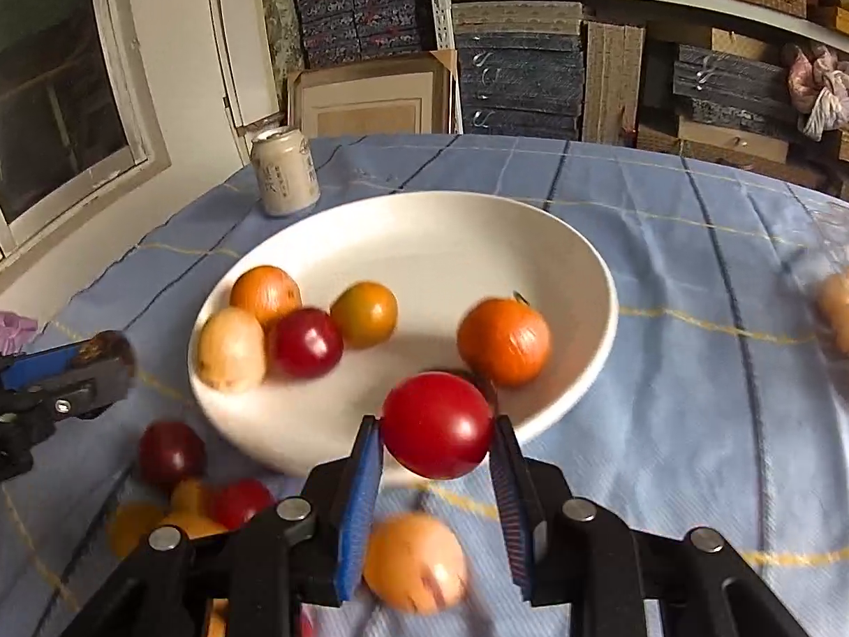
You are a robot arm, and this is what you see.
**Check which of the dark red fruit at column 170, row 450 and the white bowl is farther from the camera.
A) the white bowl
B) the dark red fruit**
A)

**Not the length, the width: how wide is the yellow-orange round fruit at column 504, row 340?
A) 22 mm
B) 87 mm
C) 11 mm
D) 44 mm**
D)

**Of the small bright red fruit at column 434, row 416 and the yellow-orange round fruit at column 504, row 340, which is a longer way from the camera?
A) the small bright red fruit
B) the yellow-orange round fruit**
B)

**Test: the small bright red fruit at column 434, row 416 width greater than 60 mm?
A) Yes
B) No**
B)

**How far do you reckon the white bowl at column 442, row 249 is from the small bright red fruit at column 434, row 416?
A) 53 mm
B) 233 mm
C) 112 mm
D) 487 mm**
B)

